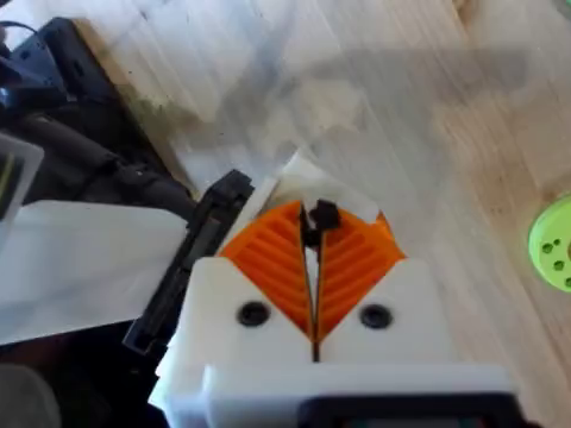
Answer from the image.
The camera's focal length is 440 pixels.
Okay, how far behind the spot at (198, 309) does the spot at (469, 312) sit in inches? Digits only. 11.1
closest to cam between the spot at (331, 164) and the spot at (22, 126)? spot at (22, 126)
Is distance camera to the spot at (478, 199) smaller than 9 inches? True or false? False
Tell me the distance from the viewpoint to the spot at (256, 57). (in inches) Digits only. 15.1
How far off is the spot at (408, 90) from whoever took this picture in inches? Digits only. 14.5
